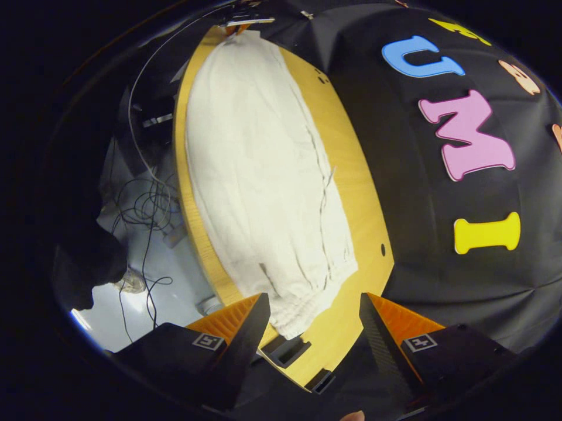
<question>Which one is deeper in the image, pixel (234, 260) or pixel (453, 114)?
Options: pixel (234, 260) | pixel (453, 114)</question>
<answer>pixel (453, 114)</answer>
<question>Which is at a greater distance from the camera, pixel (410, 137) or pixel (169, 274)?
Options: pixel (169, 274) | pixel (410, 137)</question>
<answer>pixel (169, 274)</answer>
<question>Which is at less depth: pixel (204, 104) or pixel (421, 205)?
Options: pixel (421, 205) | pixel (204, 104)</question>
<answer>pixel (204, 104)</answer>
<question>If I'm looking through this camera, how far away is pixel (422, 294)?
Options: 0.39 meters | 0.63 meters</question>
<answer>0.63 meters</answer>
